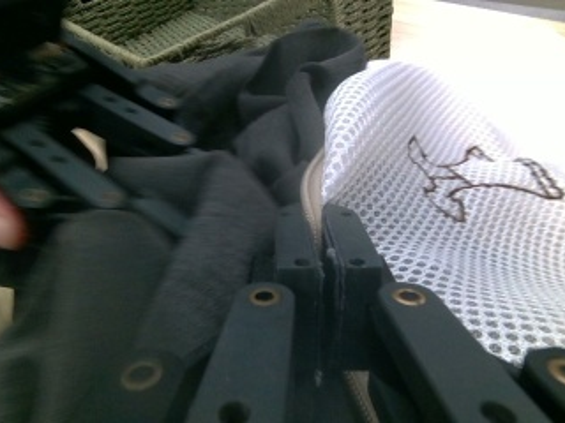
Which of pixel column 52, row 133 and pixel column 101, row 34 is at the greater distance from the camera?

pixel column 101, row 34

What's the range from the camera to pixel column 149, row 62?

0.237 m

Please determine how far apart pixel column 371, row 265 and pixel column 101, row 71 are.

0.148 m

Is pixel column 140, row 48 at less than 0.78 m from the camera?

yes

